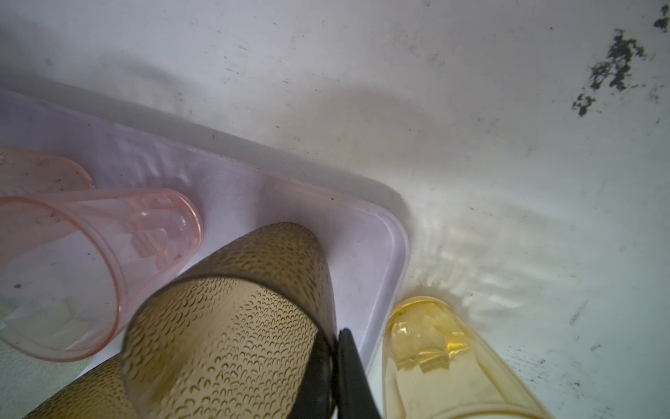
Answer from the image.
Q: Camera distance of point <276, 24>? Answer in cm. No need to be exact. Write numbers in words.
A: fourteen centimetres
Q: How far are point <276, 24> and point <446, 350> from each other? Answer in cm. No need to be exact. Write numbers in words.
A: twenty centimetres
Q: Estimate how far from the lens point <171, 365> is. Answer in cm. No need to be exact. Write numbers in words.
A: ten centimetres
Q: Please tell me the depth of point <209, 359> as seen from the camera. Answer in cm. No need to be exact. Write numbers in words.
A: eleven centimetres
Q: How far does point <446, 350> lie from the point of view of this shot? Answer in cm. No need to be exact. Write numbers in words.
A: thirteen centimetres
Q: Estimate the distance between the camera and point <249, 50>. Answer in cm. No need to be exact. Write numbers in words.
A: fifteen centimetres
Q: How far does point <159, 34> lie from the point of view of this shot? Answer in cm. No need to be exact. Write numbers in words.
A: fifteen centimetres
